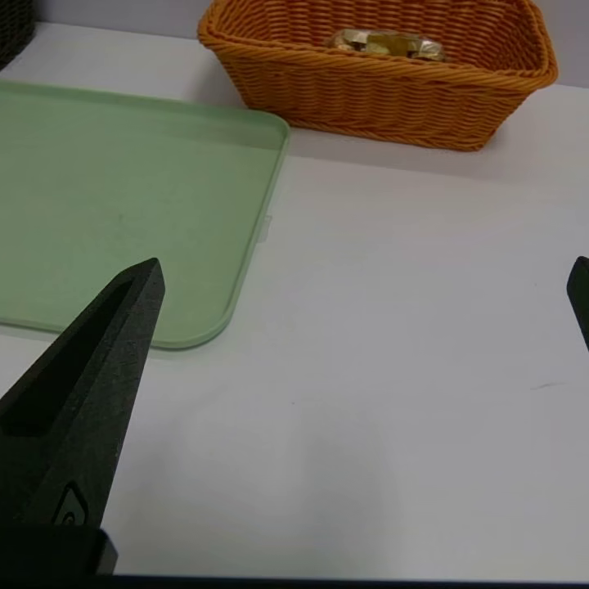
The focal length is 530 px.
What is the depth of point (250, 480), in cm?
27.0
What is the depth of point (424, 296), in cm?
36.1
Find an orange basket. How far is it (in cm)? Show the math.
Position in the image: (337, 91)
Edge pixels: (229, 75), (556, 75)
Span in pixels = 556 − 229 = 327 px
Actual span ≈ 26.5 cm
Depth = focal length × actual span / span in pixels = 530 × 26.5 / 327 = 43.0 cm
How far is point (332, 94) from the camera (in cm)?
44.7
